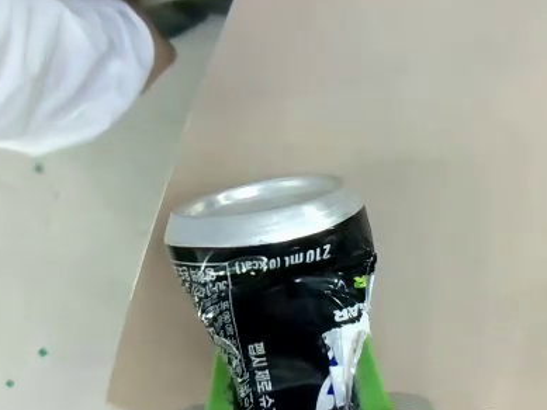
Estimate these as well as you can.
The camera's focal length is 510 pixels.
> What distance separates pixel column 366, row 289 from the camera? Roughly is fine.
12 centimetres
> Looking at this photo, what's the depth of pixel column 480, row 311? Roughly is fine.
19 centimetres
> pixel column 419, row 261 vs pixel column 187, row 233, which is further away
pixel column 419, row 261
> Determine whether pixel column 51, row 313 or pixel column 263, row 391 is closer to the camera.
pixel column 263, row 391
> Compute the norm of the vector from pixel column 187, row 233 to pixel column 123, row 341. Roughly is fine.
8 centimetres
